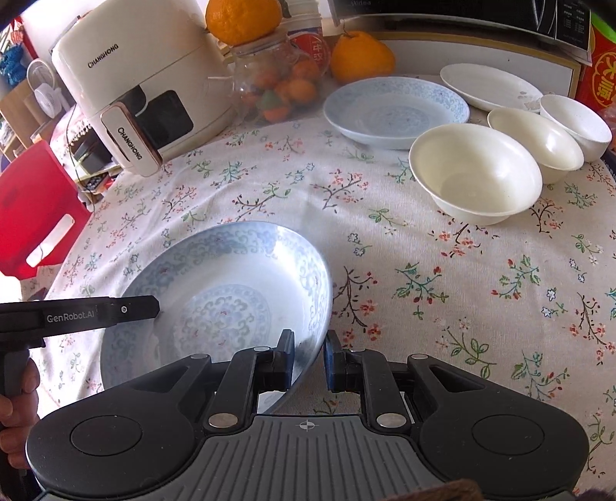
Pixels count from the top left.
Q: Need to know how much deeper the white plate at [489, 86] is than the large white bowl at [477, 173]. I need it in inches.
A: 4.2 in
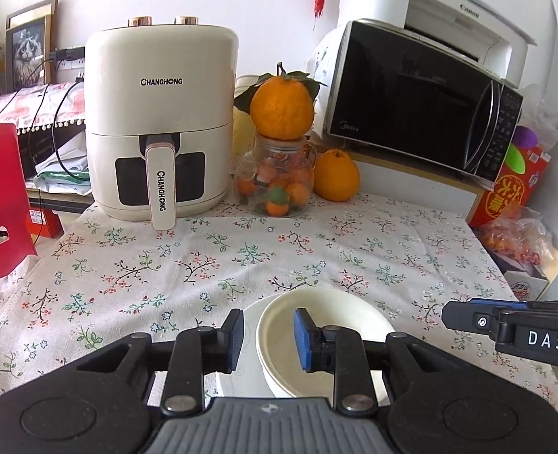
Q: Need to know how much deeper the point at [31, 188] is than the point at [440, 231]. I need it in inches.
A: 3.9 in
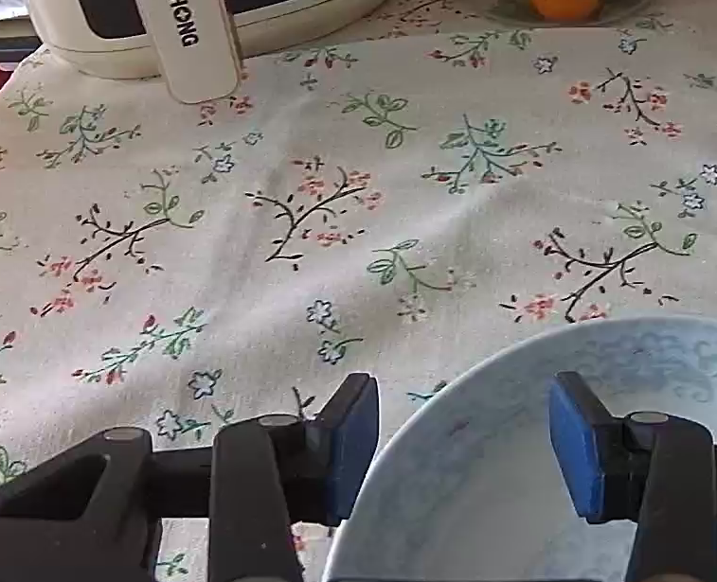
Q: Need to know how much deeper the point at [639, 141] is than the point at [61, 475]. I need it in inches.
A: 7.9 in
